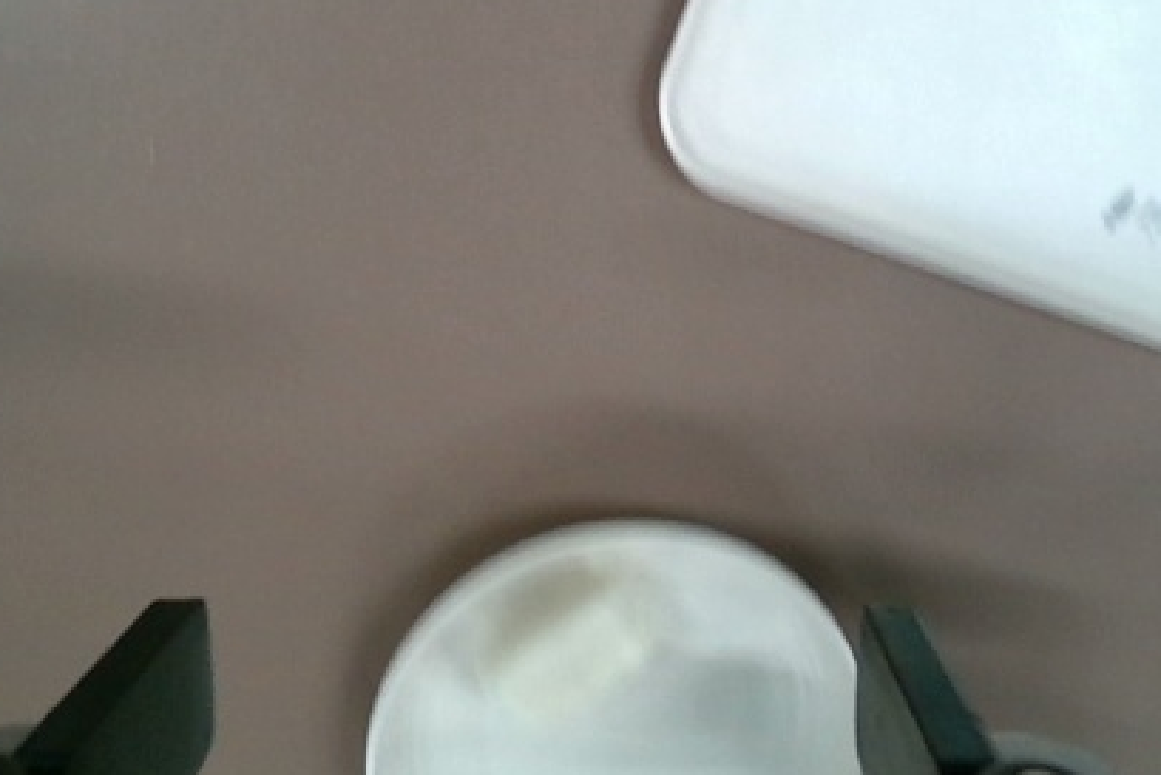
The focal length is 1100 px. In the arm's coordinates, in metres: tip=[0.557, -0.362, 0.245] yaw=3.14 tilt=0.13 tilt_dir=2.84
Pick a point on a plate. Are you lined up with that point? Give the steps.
Plate: at (608, 739)
Where the gripper would land: (490, 338)
Gap right in the image ~ 0.041 m
Gap up in the image ~ -0.169 m
Image right, in the arm's axes = (cos(yaw), sin(yaw)) = (cos(3.14), sin(3.14)) = (-1.000, 0.002)
Image up, in the arm's axes = (-sin(yaw), cos(yaw)) = (-0.002, -1.000)
Move = gap right * image right + gap up * image up = 0.041 * (-1.000, 0.002) + (-0.169) * (-0.002, -1.000) = (-0.041, 0.169) m
New position = tip + move = (0.557, -0.362) + (-0.041, 0.169) = (0.516, -0.193) m
Distance to move = sqrt((-0.041)**2 + 0.169**2) = 0.174 m
Lined up (within 0.02 m)? 0.174 >= 0.02, so no
